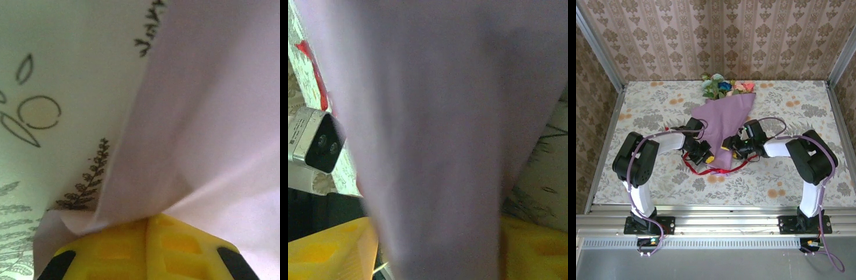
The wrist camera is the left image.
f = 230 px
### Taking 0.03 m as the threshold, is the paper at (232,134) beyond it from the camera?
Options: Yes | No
Yes

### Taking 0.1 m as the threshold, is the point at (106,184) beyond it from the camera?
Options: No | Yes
No

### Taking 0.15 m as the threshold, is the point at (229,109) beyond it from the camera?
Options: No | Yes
No

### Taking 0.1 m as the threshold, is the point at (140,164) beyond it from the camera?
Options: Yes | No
No

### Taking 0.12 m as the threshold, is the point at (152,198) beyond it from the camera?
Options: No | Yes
No

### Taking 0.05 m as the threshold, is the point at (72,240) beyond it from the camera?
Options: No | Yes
Yes

